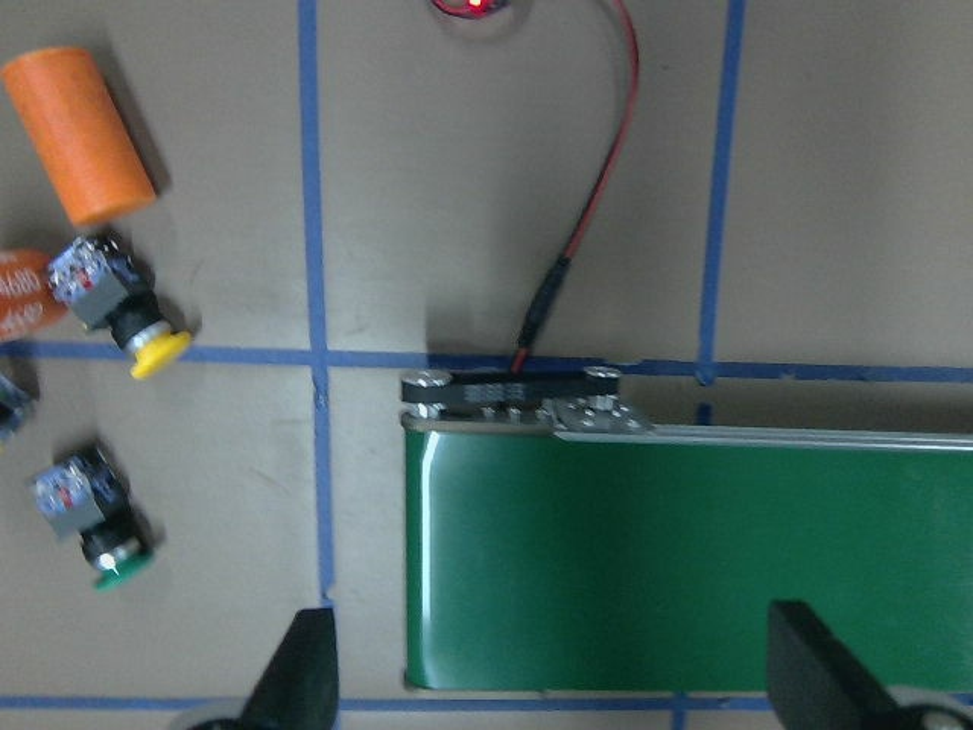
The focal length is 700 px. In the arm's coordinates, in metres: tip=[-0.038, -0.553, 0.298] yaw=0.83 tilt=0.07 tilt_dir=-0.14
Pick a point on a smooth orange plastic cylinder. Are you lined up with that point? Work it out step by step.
Smooth orange plastic cylinder: pixel (55, 84)
Where the gripper would land: (501, 407)
Gap right in the picture ≈ -0.223 m
Gap up in the picture ≈ 0.171 m
Picture right, in the arm's axes = (cos(yaw), sin(yaw)) = (cos(0.83), sin(0.83)) = (0.675, 0.738)
Picture up, in the arm's axes = (-sin(yaw), cos(yaw)) = (-0.738, 0.675)
Move = gap right × picture right + gap up × picture up = -0.223 × (0.675, 0.738) + 0.171 × (-0.738, 0.675) = (-0.277, -0.049) m
Target = tip + move = (-0.038, -0.553) + (-0.277, -0.049) = (-0.315, -0.602) m
Length of the move = √((-0.277)² + (-0.049)²) = 0.281 m
Lined up (within 0.02 m)? 0.281 ≥ 0.02, so no
